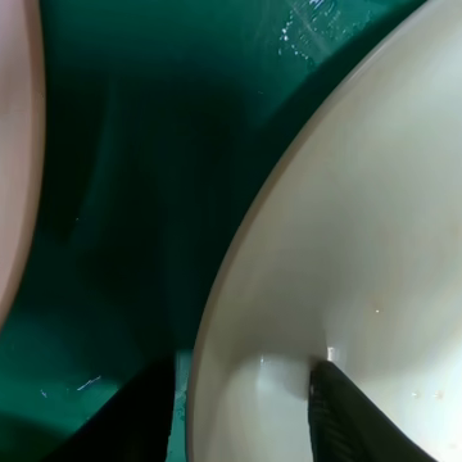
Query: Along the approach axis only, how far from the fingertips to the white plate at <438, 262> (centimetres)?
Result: 1.0 cm
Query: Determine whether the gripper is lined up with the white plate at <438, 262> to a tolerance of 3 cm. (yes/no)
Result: no
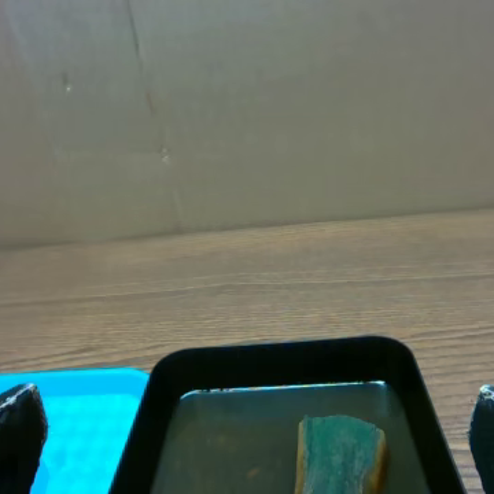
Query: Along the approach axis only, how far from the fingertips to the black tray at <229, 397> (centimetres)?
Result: 19.2 cm
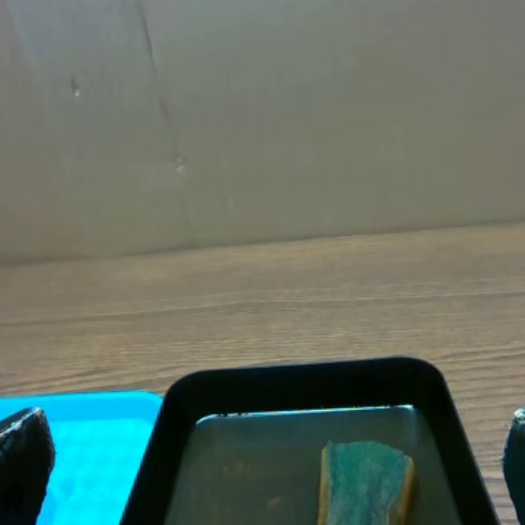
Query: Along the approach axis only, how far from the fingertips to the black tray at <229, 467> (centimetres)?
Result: 15.4 cm
